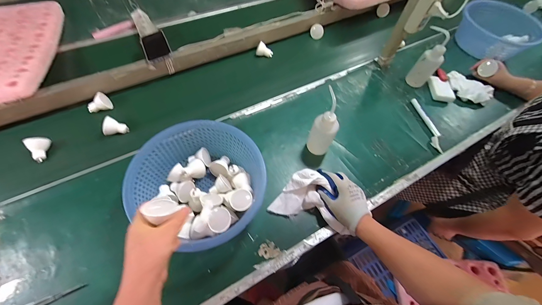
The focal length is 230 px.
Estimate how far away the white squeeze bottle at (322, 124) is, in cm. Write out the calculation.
Opposite edges: (333, 91), (309, 151)
Physical size ≈ 16.1 cm
Size in the image = √((333 − 309)² + (151 − 91)²) = 65 px
Depth = focal length × physical size ÷ size in the image = 230 × 16.1 ÷ 65 = 57.0 cm
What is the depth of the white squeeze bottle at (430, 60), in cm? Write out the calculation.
Opposite edges: (444, 28), (415, 87)
Physical size ≈ 20.6 cm
Size in the image = √((444 − 415)² + (87 − 28)²) = 66 px
Depth = focal length × physical size ÷ size in the image = 230 × 20.6 ÷ 66 = 71.8 cm
